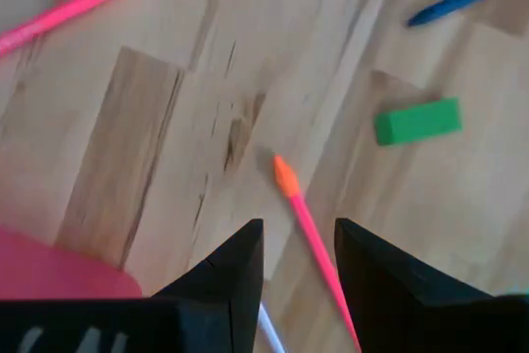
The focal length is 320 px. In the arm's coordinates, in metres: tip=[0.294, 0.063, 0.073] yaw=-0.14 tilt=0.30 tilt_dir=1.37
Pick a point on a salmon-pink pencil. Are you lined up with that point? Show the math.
Salmon-pink pencil: at (311, 230)
Spot straight below the gripper: (289, 199)
Offset right in the image ≈ 0.013 m
Offset up in the image ≈ -0.020 m
Image right, in the arm's axes = (cos(yaw), sin(yaw)) = (cos(-0.14), sin(-0.14)) = (0.990, -0.140)
Image up, in the arm's axes = (-sin(yaw), cos(yaw)) = (0.140, 0.990)
Move = offset right · image right + offset up · image up = 0.013 · (0.990, -0.140) + (-0.020) · (0.140, 0.990) = (0.010, -0.022) m
Target = tip + move = (0.294, 0.063) + (0.010, -0.022) = (0.304, 0.041) m
Length of the move = √(0.010² + (-0.022)²) = 0.024 m
Lined up (within 0.02 m)? 0.024 ≥ 0.02, so no
